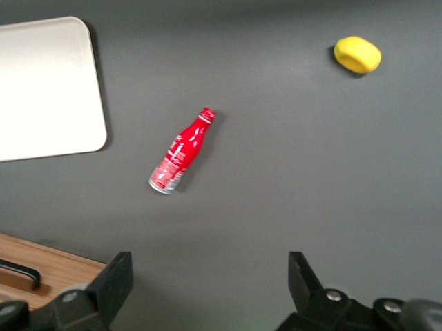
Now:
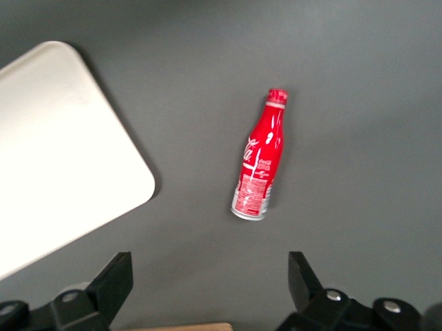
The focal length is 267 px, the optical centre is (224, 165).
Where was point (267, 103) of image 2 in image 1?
[199, 115]
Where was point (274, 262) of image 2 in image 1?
[168, 233]
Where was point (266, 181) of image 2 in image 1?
[177, 167]
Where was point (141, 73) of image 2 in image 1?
[127, 62]
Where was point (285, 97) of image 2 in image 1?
[212, 116]
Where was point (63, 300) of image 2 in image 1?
on the gripper
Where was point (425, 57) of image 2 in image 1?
[319, 129]
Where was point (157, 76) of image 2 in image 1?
[136, 69]
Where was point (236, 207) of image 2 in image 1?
[151, 178]
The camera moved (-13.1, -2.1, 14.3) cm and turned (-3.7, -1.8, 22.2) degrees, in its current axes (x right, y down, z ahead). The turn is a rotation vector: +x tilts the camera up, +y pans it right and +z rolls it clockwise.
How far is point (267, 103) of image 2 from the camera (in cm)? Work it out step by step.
In image 1: (199, 115)
Lens distortion: small
Corrected for the turn = (199, 115) rotated by (3.7, 1.8, -22.2) degrees = (186, 109)
Parallax in x = 186 - 267 = -81 px
Pixels from centre = 186 - 224 = -38 px
Depth = (focal length × move right - pixels from centre × move ahead) / parallax = (267 × (-13.1) - (-38) × 14.3) / (-81) = (-3497.7 - (-543.4)) / (-81) = -2954.3 / (-81) = 36.5 cm
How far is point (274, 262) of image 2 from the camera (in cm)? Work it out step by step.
In image 1: (168, 233)
Lens distortion: small
Corrected for the turn = (168, 233) rotated by (3.7, 1.8, -22.2) degrees = (203, 229)
Parallax in x = 203 - 274 = -71 px
Pixels from centre = 203 - 224 = -21 px
Depth = (focal length × move right - pixels from centre × move ahead) / parallax = (267 × (-13.1) - (-21) × 14.3) / (-71) = (-3497.7 - (-300.3)) / (-71) = -3197.4 / (-71) = 45.0 cm
